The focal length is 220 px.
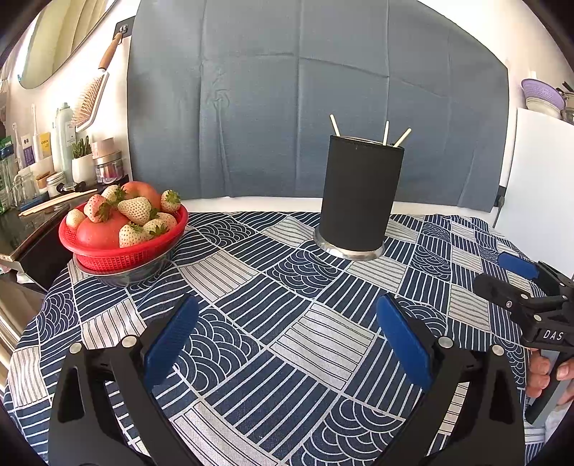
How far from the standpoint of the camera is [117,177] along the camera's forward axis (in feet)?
1.208

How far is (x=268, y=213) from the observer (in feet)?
1.353

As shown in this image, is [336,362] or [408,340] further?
[336,362]

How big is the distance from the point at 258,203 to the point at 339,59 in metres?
0.358

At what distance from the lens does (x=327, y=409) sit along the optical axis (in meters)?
0.122

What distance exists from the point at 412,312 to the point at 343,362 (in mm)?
109

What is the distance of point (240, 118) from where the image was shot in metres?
0.389

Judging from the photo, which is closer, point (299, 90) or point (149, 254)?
point (149, 254)

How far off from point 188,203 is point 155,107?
233mm

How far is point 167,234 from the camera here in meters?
0.205

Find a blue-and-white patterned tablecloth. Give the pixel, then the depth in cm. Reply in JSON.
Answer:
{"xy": [273, 323], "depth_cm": 19.8}

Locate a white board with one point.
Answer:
(538, 179)

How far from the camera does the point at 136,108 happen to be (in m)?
0.340

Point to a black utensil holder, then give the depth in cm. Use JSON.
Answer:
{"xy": [361, 197], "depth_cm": 26.6}

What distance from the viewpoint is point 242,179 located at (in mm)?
455

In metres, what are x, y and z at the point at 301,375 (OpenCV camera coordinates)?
(0.012, 0.113, 0.149)

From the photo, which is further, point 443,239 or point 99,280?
point 443,239

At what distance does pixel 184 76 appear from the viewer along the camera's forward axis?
0.329 meters

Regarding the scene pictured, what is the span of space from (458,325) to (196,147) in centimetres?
53.2

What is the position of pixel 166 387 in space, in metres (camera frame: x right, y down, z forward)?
(-0.094, 0.121, 0.122)

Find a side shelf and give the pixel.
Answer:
[30, 224]
